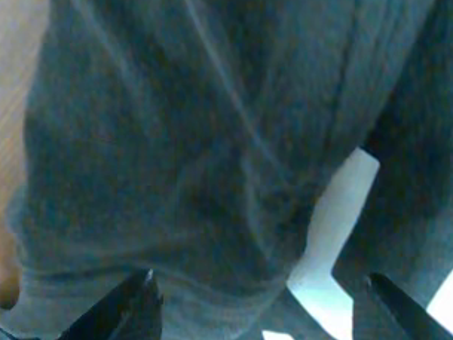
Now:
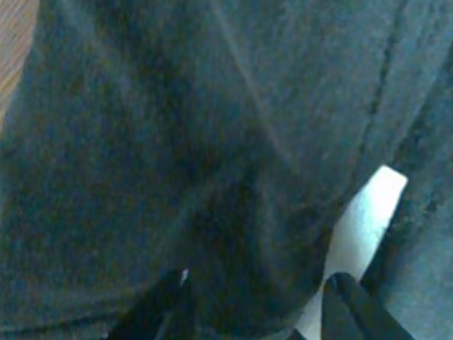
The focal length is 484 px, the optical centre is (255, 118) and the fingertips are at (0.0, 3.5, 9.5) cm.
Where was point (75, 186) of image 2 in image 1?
[88, 156]
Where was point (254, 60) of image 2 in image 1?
[223, 57]
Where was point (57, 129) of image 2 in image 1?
[71, 104]
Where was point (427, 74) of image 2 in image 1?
[389, 71]
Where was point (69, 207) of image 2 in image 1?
[84, 174]
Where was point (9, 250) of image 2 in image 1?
[36, 209]
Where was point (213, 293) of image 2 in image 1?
[209, 253]
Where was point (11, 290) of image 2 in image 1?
[40, 242]
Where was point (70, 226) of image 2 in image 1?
[85, 191]
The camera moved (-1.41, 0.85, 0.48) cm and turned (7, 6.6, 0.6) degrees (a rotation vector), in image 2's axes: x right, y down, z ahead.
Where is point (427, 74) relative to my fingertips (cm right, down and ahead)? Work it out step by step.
Same point in image 1: (389, 71)
Lens distortion: small
With the camera's turn undone = (389, 71) rotated by (-7, -6.6, -0.6) degrees = (330, 130)
Shift in x = 330 - 427 = -97 px
Pixels from centre = 330 - 255 = 75 px
Depth = (focal length · move right - pixels from centre · move ahead) / shift = (484 · (-1.41) - 75 · 0.48) / (-97) = (-682.44 - 36) / (-97) = -718.44 / (-97) = 7.4 cm
Right of the camera = (x - centre x) · depth / focal length = (427 - 255) · 7.4 / 484 = 2.6 cm
Down from the camera = (y - centre y) · depth / focal length = (74 - 118) · 7.4 / 484 = -0.7 cm
Offset = (right, down, depth) - fingertips = (2.6, -0.7, 7.4) - (0.0, 3.5, 9.5) = (2.6, -4.2, -2.1) cm
Between the fingers? no
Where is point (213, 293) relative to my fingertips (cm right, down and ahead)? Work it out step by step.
Same point in image 1: (209, 253)
Lens distortion: small
With the camera's turn undone = (209, 253) rotated by (-7, -6.6, -0.6) degrees = (150, 323)
Shift in x = 150 - 213 = -63 px
Pixels from centre = 150 - 255 = -105 px
Depth = (focal length · move right - pixels from centre · move ahead) / shift = (484 · (-1.41) - (-105) · 0.48) / (-63) = (-682.44 - (-50.4)) / (-63) = -632.04 / (-63) = 10.0 cm
Right of the camera = (x - centre x) · depth / focal length = (213 - 255) · 10.0 / 484 = -0.9 cm
Down from the camera = (y - centre y) · depth / focal length = (293 - 118) · 10.0 / 484 = 3.6 cm
Offset = (right, down, depth) - fingertips = (-0.9, 3.6, 10.0) - (0.0, 3.5, 9.5) = (-0.9, 0.1, 0.5) cm
Between the fingers? yes
